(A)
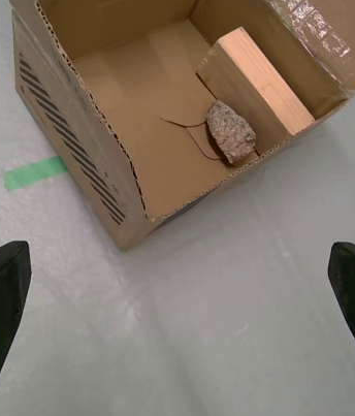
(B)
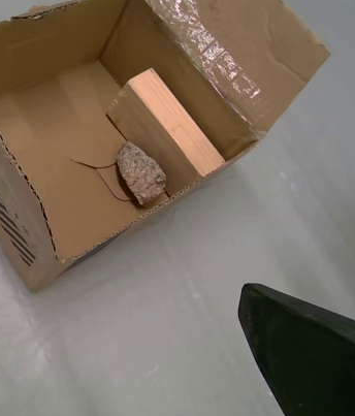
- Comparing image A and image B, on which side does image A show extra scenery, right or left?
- Left
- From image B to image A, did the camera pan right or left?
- Left
